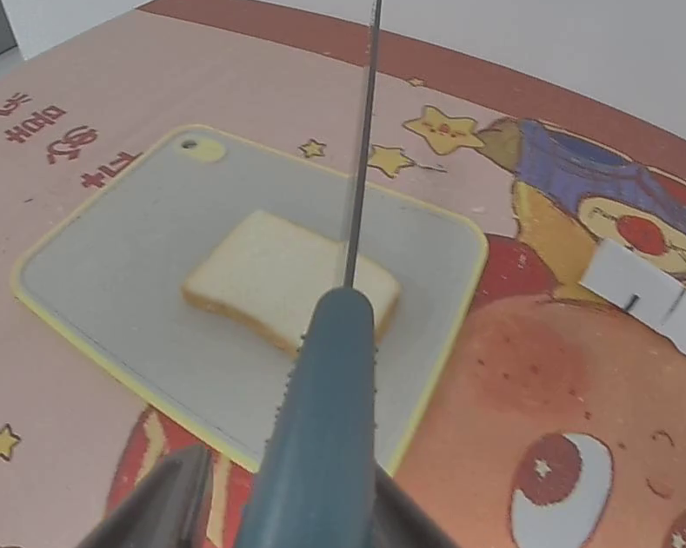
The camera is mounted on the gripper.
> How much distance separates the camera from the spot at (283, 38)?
46.8 centimeters
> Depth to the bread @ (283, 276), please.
24.6 centimeters
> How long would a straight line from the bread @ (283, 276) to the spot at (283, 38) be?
35.0 centimeters
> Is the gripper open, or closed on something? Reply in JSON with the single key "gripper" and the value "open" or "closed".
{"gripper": "closed"}
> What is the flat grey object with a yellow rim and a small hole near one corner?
It is a cutting board.
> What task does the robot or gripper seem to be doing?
Cutting a slice of bread with a knife
